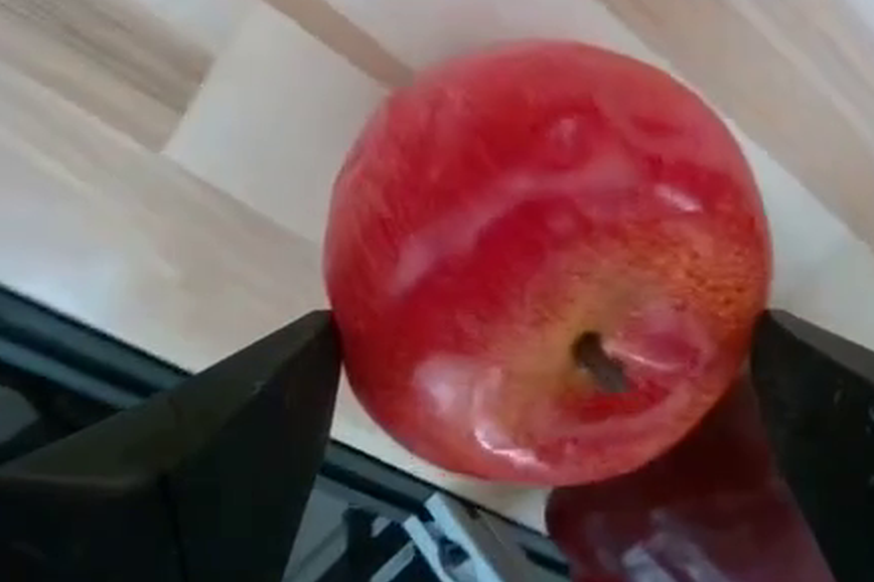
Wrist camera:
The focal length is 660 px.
> I'm curious how wide the red apple is. In meters, please. Leave out the unit.
0.067
